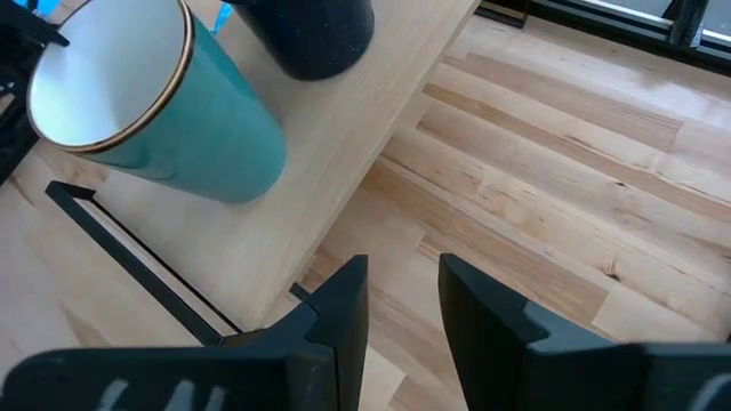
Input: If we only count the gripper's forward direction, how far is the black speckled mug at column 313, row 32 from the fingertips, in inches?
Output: 6.5
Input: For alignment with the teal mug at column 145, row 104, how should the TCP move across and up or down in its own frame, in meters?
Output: 0.114 to the left, then 0.041 up
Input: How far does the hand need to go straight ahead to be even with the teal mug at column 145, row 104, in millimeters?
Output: 76
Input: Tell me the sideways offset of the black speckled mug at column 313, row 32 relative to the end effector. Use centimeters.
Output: 4.9 to the left
